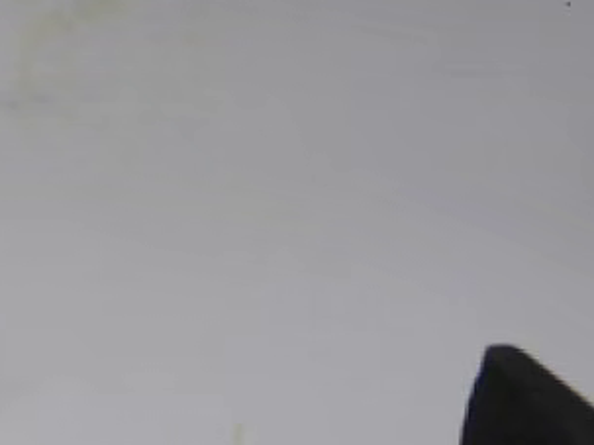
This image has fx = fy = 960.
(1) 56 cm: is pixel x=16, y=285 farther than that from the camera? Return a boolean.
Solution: False
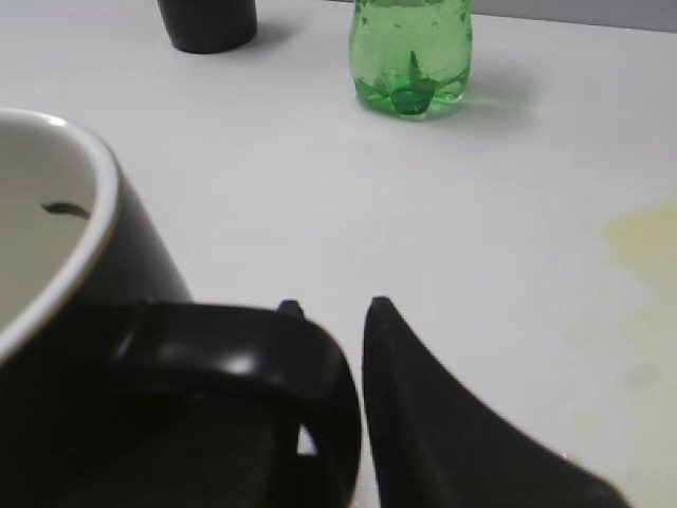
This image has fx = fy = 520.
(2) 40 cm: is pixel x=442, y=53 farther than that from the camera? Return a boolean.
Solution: False
